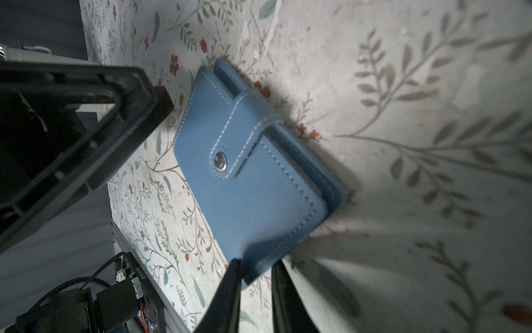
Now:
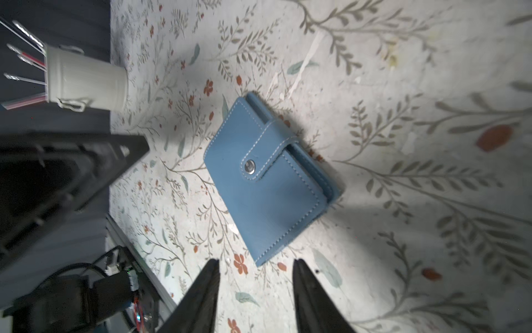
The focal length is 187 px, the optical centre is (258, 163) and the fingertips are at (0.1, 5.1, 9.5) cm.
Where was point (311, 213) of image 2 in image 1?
[305, 225]
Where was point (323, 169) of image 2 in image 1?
[320, 158]
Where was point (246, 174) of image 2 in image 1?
[217, 172]
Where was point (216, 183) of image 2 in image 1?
[189, 183]
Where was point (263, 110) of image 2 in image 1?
[234, 80]
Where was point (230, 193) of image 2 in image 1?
[204, 194]
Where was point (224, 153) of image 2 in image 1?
[192, 145]
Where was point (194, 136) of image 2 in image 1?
[168, 127]
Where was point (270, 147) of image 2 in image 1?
[243, 132]
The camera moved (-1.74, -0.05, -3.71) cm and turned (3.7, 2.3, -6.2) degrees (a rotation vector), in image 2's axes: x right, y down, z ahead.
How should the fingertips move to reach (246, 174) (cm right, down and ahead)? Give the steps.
Same point in image 1: (217, 172)
Lens distortion: small
Corrected for the turn = (217, 172) rotated by (-3.7, -2.3, 6.2) degrees = (207, 179)
Parallax in x = 207 − 246 = -39 px
Pixels from centre = 207 − 258 = -51 px
Depth = (focal length × move right − pixels from centre × move ahead) ÷ parallax = (187 × (-1.74) − (-51) × (-3.71)) ÷ (-39) = (-325.38 − 189.21) ÷ (-39) = -514.59 ÷ (-39) = 13.2 cm
Right of the camera = (x − centre x) × depth ÷ focal length = (246 − 258) × 13.2 ÷ 187 = -0.8 cm
Down from the camera = (y − centre y) × depth ÷ focal length = (174 − 163) × 13.2 ÷ 187 = 0.8 cm
Offset = (right, down, depth) − fingertips = (-0.8, 0.8, 13.2) − (0.1, 5.1, 9.5) = (-0.9, -4.3, 3.7) cm
Would the fingertips close on that exact spot? no
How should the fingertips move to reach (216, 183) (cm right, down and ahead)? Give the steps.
Same point in image 1: (189, 183)
Lens distortion: small
Corrected for the turn = (189, 183) rotated by (-3.7, -2.3, 6.2) degrees = (177, 188)
Parallax in x = 177 − 216 = -39 px
Pixels from centre = 177 − 258 = -81 px
Depth = (focal length × move right − pixels from centre × move ahead) ÷ parallax = (187 × (-1.74) − (-81) × (-3.71)) ÷ (-39) = (-325.38 − 300.51) ÷ (-39) = -625.89 ÷ (-39) = 16.0 cm
Right of the camera = (x − centre x) × depth ÷ focal length = (216 − 258) × 16.0 ÷ 187 = -3.6 cm
Down from the camera = (y − centre y) × depth ÷ focal length = (183 − 163) × 16.0 ÷ 187 = 1.7 cm
Offset = (right, down, depth) − fingertips = (-3.6, 1.7, 16.0) − (0.1, 5.1, 9.5) = (-3.7, -3.4, 6.5) cm
Would the fingertips close on that exact spot? no
